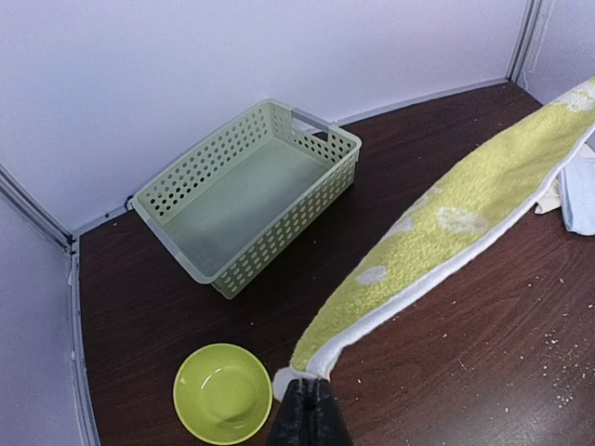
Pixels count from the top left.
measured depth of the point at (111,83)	0.368 m
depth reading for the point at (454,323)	0.359 m
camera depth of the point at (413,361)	0.341 m
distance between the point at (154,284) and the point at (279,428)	0.426 m
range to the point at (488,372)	0.318 m
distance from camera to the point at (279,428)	0.065 m
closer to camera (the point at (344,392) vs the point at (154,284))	the point at (344,392)
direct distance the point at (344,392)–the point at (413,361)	0.091 m
